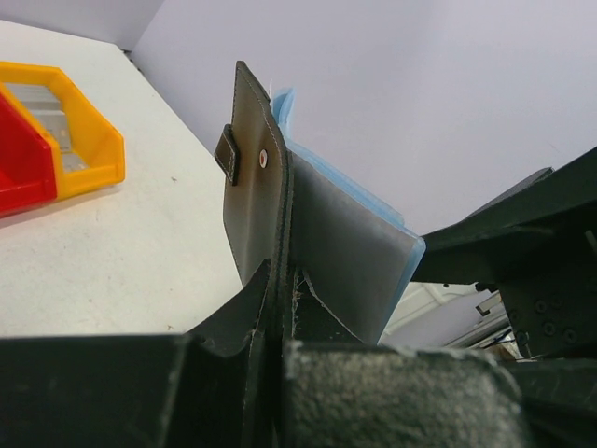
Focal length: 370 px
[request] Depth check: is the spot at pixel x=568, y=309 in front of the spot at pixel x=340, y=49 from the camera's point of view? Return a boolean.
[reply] True
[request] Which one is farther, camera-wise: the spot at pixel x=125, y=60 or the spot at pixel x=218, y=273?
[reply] It would be the spot at pixel x=125, y=60.
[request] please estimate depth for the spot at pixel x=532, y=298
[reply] Roughly 16.4cm.
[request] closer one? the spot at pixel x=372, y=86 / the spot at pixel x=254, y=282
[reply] The spot at pixel x=254, y=282 is nearer the lens.
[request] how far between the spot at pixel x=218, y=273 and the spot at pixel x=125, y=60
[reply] Straight line: 57.9cm.
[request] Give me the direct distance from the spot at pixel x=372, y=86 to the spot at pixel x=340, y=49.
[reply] Somewhere around 10.3cm.
